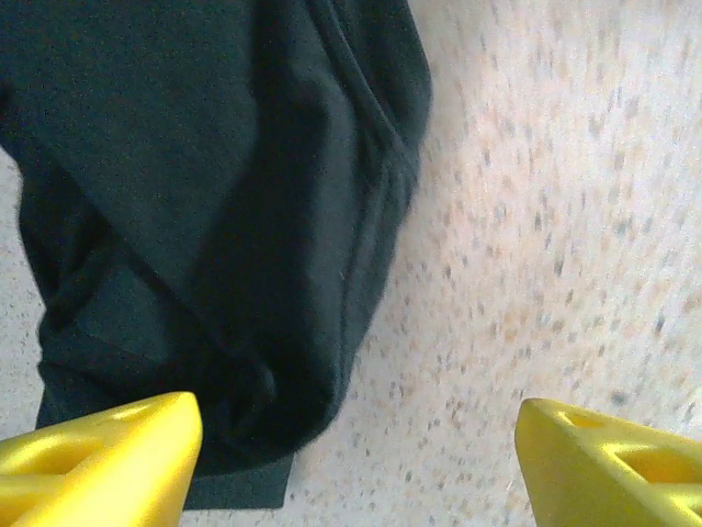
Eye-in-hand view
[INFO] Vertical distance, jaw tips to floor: 86 mm
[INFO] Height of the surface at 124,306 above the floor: 44 mm
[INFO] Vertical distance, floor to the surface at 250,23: 30 mm
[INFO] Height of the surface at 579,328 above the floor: 0 mm
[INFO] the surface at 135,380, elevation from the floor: 45 mm
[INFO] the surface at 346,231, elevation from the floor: 24 mm
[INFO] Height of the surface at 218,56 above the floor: 34 mm
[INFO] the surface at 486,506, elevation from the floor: 0 mm
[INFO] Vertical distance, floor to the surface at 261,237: 32 mm
